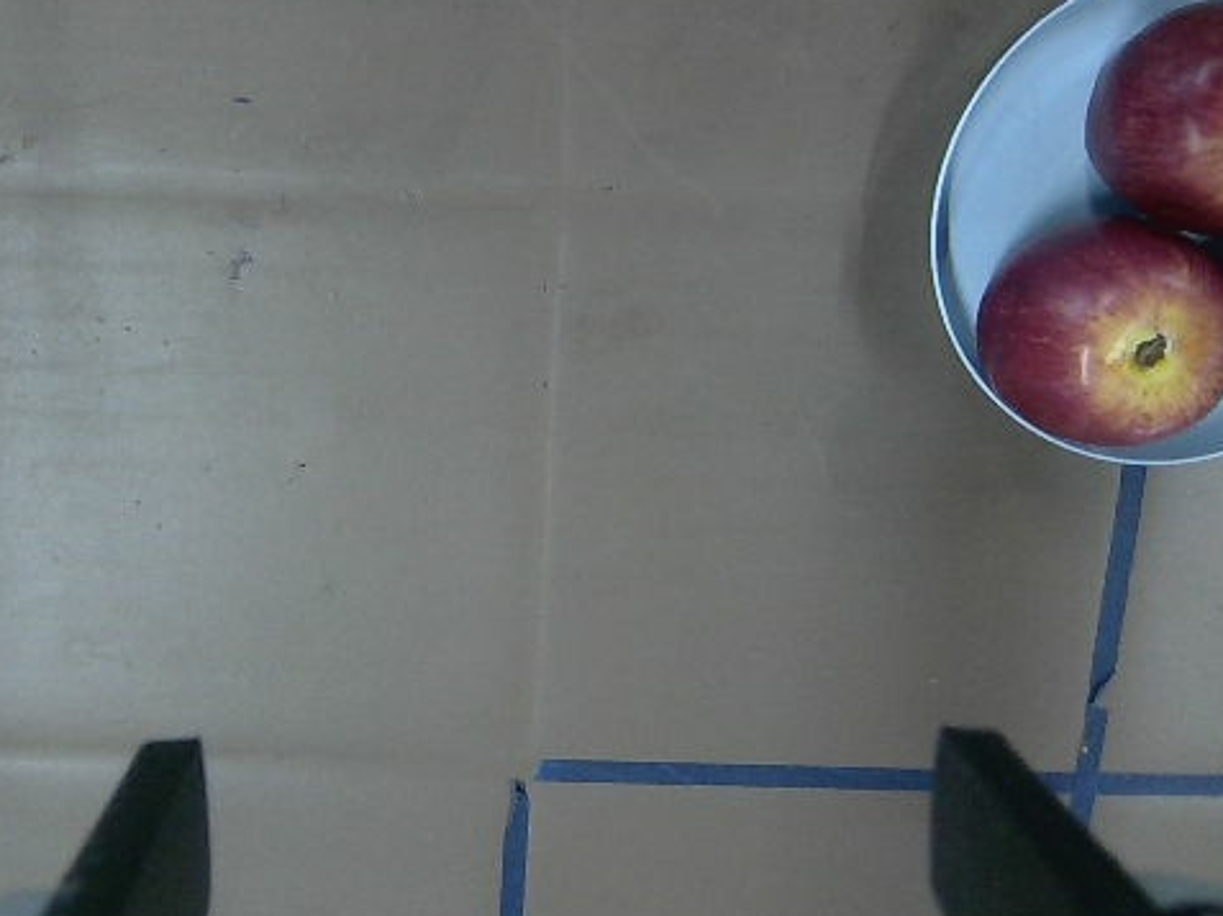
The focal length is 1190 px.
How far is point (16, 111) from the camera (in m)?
0.441
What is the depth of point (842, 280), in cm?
45.5
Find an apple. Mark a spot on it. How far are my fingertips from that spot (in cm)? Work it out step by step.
Where the fingertips would meet: at (565, 771), depth ≈ 16.0 cm
Apple: at (1111, 322), depth ≈ 38.8 cm
Forward = object depth − fingertip depth = 38.8 − 16.0 = 22.8 cm
Right of the fingertips ≈ 19.5 cm
Down from the fingertips ≈ -6.1 cm
Distance = √(forward² + right² + down²) = √(22.8² + 19.5² + (-6.1)²) = 30.6 cm
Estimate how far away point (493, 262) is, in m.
0.453
